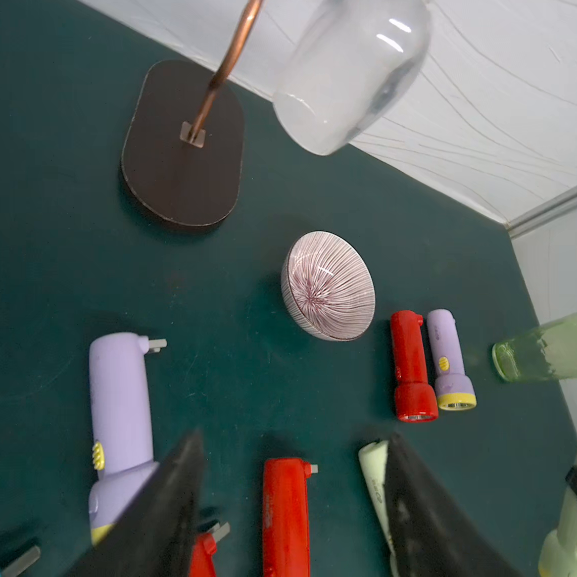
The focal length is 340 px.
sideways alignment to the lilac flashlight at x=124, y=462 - Left: 4 in.
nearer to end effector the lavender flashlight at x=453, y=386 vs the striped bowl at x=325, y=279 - The striped bowl.
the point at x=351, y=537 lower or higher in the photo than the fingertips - Lower.
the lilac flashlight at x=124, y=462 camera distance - 9 in.
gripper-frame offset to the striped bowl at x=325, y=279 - Right: 1 in, then down: 4 in, then forward: 11 in.
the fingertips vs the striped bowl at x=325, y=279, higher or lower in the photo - Lower.
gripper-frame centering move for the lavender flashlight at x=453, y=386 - Right: 8 in, then down: 9 in.
